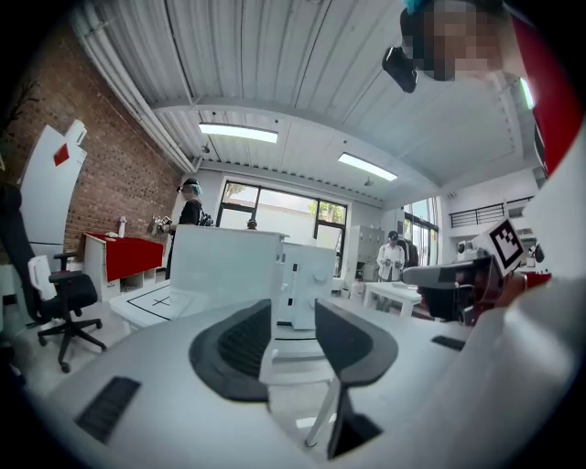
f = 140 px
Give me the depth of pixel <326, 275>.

approx. 36.0 cm

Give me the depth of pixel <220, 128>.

approx. 150.4 cm

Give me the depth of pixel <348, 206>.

approx. 380.8 cm

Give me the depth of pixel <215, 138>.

approx. 211.3 cm

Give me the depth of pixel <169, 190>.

approx. 233.6 cm

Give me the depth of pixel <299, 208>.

approx. 362.5 cm

